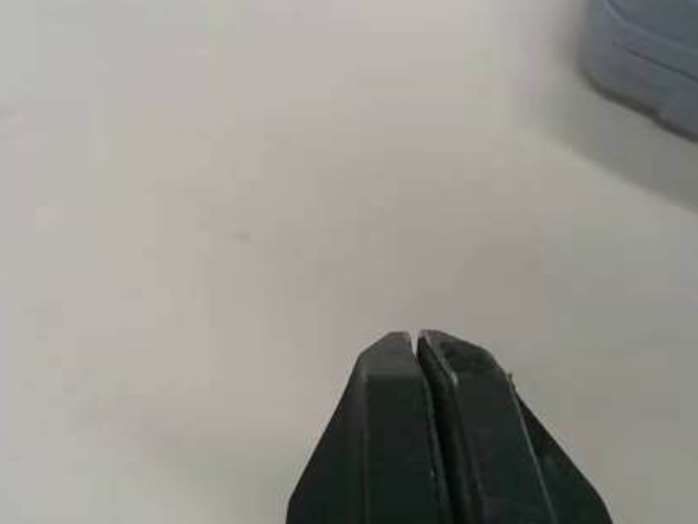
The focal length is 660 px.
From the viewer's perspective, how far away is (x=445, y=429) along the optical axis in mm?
68

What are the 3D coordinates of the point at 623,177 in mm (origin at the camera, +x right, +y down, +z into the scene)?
(67, -21, 161)

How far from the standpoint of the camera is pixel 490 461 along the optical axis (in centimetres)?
6.3

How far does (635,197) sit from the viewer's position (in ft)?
0.525

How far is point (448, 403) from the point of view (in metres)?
0.070

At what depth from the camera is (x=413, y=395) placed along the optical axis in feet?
0.238

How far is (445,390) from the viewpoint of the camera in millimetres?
72

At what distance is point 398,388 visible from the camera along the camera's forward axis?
7.3 centimetres

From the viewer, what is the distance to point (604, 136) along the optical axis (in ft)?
0.539

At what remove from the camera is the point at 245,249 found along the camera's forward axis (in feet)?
0.528
